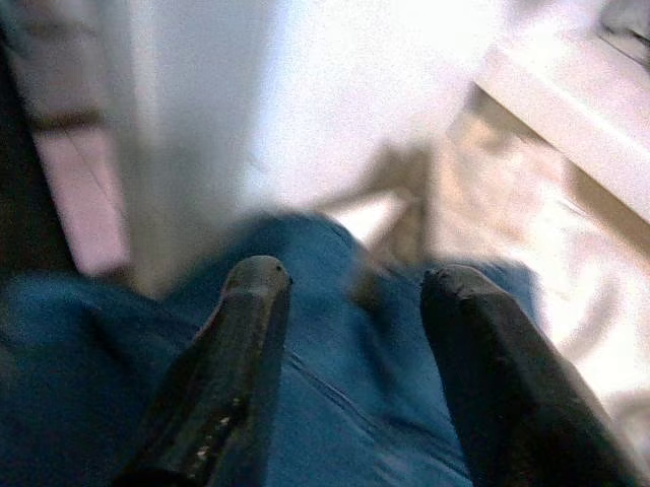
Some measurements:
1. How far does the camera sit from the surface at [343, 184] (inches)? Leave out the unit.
12.5
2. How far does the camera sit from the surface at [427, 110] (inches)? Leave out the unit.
12.4
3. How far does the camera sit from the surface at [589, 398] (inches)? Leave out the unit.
2.4
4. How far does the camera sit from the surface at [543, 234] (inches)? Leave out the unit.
8.6
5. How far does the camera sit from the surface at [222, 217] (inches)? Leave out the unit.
9.9
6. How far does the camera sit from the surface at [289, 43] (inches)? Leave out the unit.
7.1
